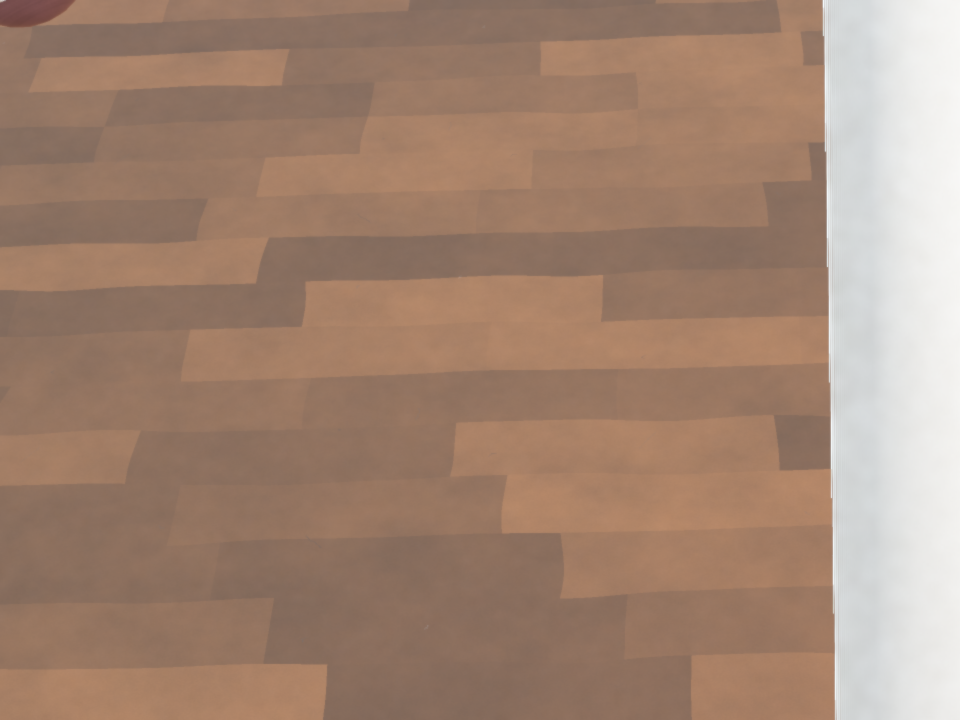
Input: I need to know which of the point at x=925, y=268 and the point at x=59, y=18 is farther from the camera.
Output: the point at x=59, y=18
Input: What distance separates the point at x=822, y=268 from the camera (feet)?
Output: approx. 5.7 ft
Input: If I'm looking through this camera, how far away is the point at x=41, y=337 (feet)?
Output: approx. 5.6 ft
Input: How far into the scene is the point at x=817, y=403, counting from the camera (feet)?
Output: approx. 5.3 ft
